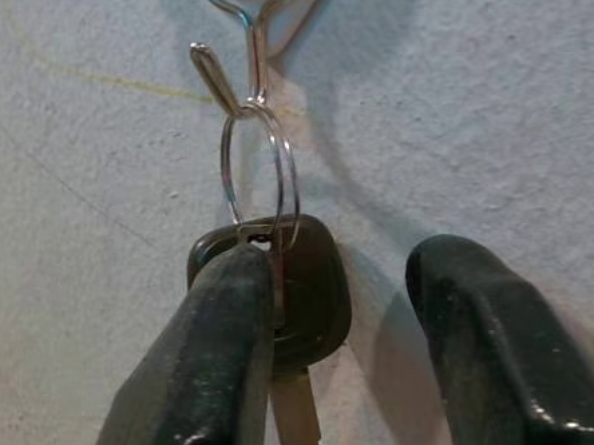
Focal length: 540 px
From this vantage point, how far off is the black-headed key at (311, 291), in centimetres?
The z-distance from the camera to the black-headed key at (311, 291) is 12.7 cm.
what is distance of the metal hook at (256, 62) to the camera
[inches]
The z-distance from the camera to the metal hook at (256, 62) is 5.0 in.
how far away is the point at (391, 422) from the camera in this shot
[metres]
In camera coordinates, the point at (391, 422) has a depth of 0.132 m.
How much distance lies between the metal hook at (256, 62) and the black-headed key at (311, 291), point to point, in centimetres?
The segment joining the metal hook at (256, 62) and the black-headed key at (311, 291) has a length of 5.5 cm.
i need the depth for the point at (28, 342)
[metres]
The depth of the point at (28, 342) is 0.228 m.
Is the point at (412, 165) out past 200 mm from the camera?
no
